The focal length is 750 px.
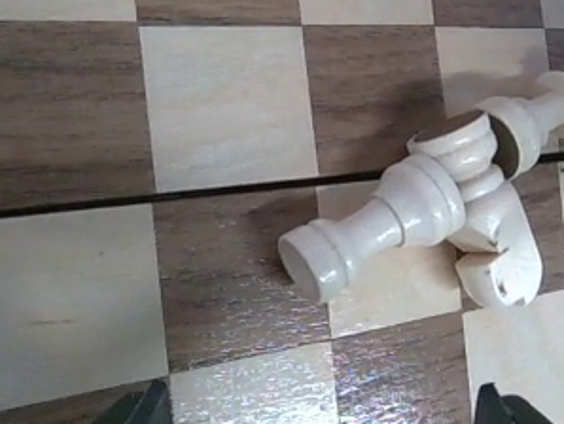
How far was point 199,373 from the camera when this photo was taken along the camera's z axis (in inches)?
5.01

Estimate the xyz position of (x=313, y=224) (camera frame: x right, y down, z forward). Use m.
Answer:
(0.005, 0.002, 0.128)

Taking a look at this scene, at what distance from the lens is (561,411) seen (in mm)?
163

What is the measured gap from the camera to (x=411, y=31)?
147mm

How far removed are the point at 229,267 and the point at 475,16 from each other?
0.08 meters

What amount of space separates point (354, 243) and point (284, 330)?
2.1 centimetres

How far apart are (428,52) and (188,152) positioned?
5.5cm

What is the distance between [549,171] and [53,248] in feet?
0.35

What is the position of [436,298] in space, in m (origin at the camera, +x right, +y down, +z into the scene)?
(0.031, 0.017, 0.148)

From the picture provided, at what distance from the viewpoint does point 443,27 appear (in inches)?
5.91

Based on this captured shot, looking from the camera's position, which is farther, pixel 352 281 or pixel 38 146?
pixel 352 281

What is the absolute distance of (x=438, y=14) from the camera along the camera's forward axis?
150 mm

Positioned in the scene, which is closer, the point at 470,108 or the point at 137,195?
the point at 137,195

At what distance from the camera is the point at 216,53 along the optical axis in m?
0.13

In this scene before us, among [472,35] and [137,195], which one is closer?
[137,195]

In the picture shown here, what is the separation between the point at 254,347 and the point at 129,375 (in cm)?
2.2

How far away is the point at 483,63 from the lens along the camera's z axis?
154 millimetres

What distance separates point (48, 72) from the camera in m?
0.12

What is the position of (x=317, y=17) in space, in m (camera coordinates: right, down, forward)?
(0.007, -0.036, 0.138)

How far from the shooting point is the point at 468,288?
14.6 cm

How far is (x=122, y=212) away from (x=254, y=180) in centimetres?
2.4
